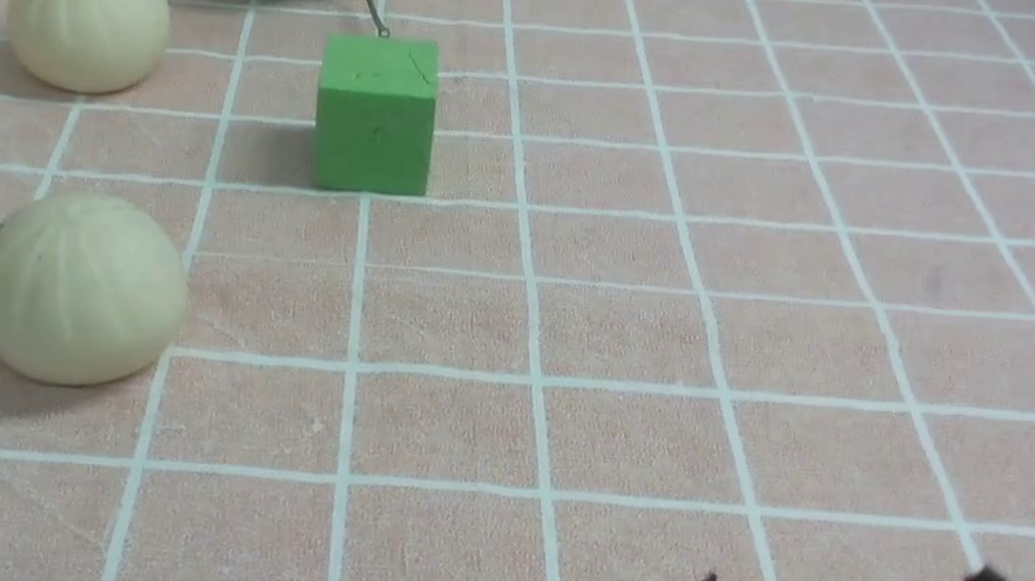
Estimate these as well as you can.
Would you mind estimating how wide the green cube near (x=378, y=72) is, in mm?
36
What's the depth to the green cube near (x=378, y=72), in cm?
38.4
